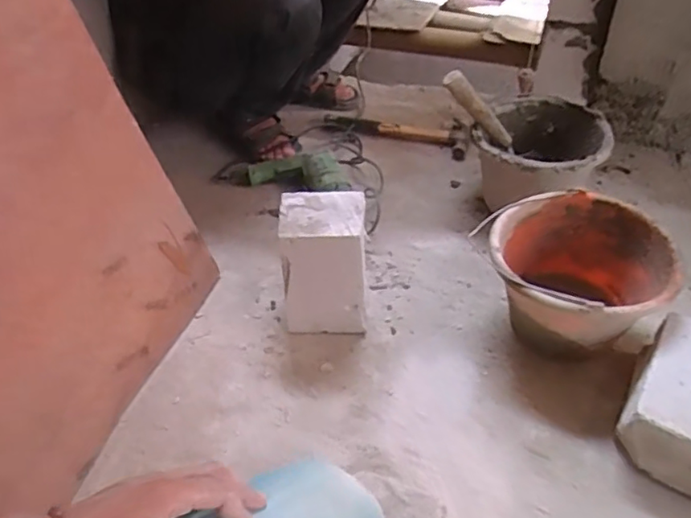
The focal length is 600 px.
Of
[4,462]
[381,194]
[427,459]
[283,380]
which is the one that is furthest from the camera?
[381,194]

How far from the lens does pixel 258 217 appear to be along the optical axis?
113.9cm

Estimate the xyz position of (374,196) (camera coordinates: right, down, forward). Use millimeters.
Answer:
(54, -115, 1116)

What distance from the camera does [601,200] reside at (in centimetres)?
89.5

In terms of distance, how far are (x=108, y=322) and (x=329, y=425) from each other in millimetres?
330

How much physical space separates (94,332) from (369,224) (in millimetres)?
493

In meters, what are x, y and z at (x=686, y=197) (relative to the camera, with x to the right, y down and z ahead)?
(0.667, -0.120, 1.177)

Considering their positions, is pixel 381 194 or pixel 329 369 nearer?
pixel 329 369

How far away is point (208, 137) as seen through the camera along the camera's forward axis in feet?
4.191

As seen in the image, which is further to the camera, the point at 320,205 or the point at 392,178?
the point at 392,178

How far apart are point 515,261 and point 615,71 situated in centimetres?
51.1

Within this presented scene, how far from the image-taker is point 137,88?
4.233 ft

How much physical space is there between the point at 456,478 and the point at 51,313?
1.778 ft

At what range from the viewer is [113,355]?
0.821 m

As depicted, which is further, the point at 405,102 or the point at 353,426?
the point at 405,102

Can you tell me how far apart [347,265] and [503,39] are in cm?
106.0

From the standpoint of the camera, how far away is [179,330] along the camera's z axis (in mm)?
925

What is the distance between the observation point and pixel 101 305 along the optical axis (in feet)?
2.654

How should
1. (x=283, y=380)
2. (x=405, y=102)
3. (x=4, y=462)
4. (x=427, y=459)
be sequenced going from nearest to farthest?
(x=4, y=462), (x=427, y=459), (x=283, y=380), (x=405, y=102)

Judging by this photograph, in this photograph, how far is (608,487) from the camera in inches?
28.90

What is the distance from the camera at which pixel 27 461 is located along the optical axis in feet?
2.243

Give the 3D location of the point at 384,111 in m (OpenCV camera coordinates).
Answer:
(0.093, -0.353, 1.443)

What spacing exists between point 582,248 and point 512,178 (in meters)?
0.163
